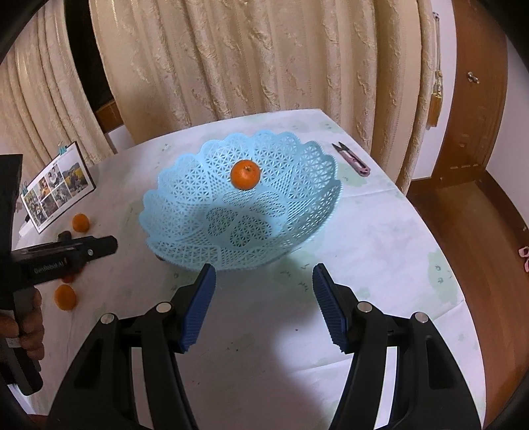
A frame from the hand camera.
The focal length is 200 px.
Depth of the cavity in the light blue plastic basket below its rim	5 centimetres
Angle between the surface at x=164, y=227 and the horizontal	56 deg
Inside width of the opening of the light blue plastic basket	20 centimetres
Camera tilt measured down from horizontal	47 deg
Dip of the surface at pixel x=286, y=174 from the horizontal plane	41 deg
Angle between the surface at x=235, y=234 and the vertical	89 deg
